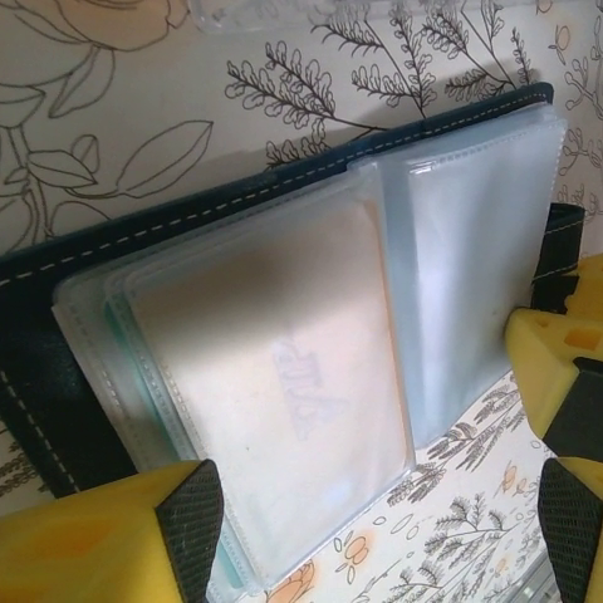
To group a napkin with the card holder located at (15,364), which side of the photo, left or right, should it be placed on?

Left

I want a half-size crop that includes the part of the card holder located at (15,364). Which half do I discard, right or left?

Right

